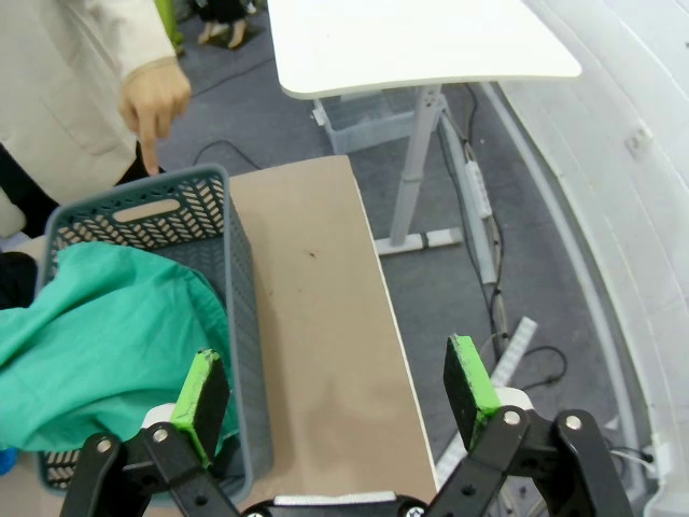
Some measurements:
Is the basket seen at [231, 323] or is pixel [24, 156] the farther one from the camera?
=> pixel [24, 156]
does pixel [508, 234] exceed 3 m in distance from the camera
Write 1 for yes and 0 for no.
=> 0
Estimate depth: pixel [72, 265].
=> about 0.314 m
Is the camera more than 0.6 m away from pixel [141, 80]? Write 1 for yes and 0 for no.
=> 0
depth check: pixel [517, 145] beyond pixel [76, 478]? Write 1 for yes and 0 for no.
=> 1
